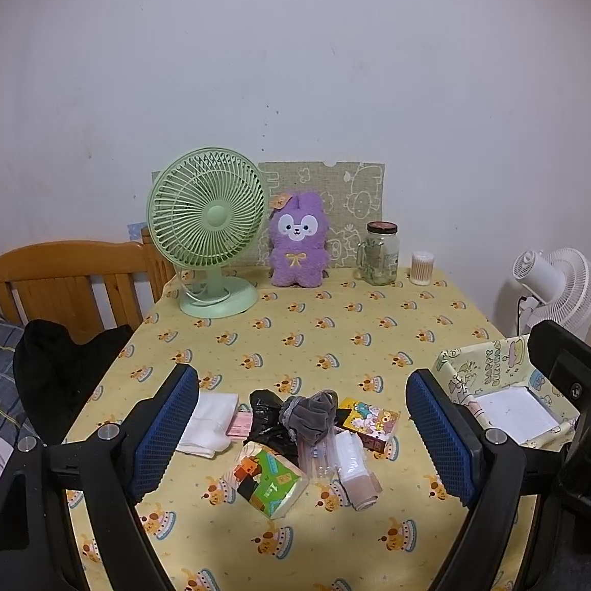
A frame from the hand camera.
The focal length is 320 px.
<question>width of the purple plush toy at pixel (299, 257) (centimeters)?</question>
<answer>~12.3 cm.</answer>
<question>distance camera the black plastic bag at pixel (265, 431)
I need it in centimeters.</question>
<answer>~31.6 cm.</answer>
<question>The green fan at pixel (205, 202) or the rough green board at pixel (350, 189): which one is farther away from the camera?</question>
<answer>The rough green board.</answer>
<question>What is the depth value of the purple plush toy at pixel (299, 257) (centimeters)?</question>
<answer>~69.8 cm.</answer>
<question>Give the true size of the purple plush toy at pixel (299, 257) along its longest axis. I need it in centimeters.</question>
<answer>~22.1 cm.</answer>
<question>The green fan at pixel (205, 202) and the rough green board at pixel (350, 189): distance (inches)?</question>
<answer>~15.7 in.</answer>
